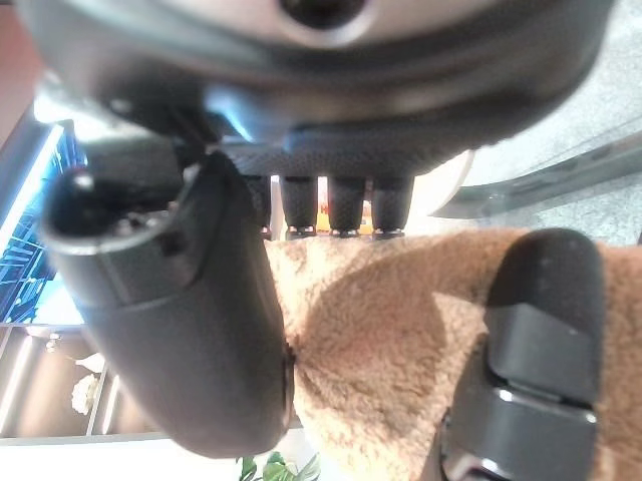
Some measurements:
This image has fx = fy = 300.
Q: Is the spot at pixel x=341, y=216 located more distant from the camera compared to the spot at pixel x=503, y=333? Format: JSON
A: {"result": true}
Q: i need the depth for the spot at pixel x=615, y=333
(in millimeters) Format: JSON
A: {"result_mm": 77}
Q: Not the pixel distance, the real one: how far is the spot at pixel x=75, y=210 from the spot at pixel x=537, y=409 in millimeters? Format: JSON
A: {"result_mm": 102}
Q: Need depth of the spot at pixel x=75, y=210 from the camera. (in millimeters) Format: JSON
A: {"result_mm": 51}
